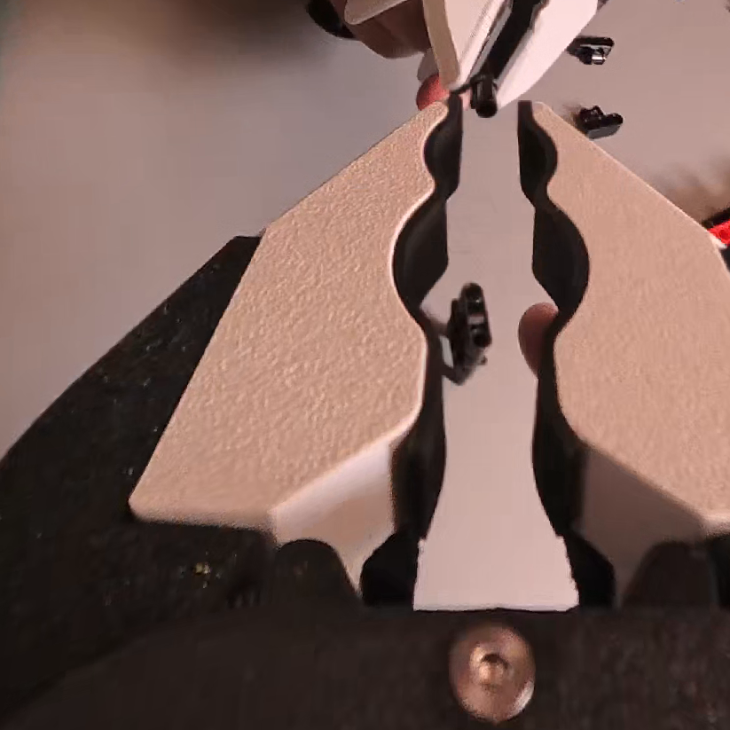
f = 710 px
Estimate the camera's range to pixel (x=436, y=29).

Looks like 144 mm.

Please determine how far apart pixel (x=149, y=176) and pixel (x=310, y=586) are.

About 235 mm.

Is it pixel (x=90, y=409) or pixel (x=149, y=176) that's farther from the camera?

Looks like pixel (x=149, y=176).

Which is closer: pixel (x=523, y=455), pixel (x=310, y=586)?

The closer one is pixel (x=310, y=586).

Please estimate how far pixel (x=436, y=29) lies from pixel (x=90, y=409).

It's about 107 mm.

